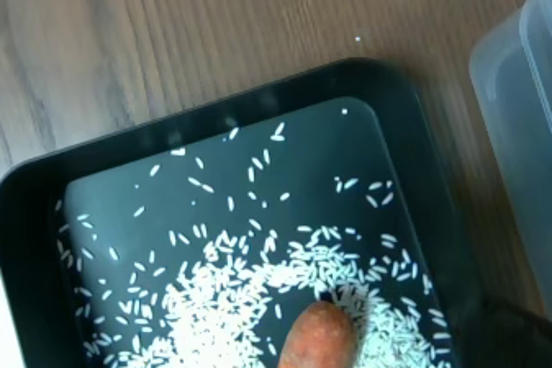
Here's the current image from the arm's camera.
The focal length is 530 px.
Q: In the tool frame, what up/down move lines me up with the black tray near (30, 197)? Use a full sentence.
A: In gripper coordinates, the vertical correction needed to align with the black tray near (30, 197) is 63 mm down.
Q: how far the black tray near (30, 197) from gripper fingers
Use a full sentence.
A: The distance from the fingertips to the black tray near (30, 197) is 175 mm.
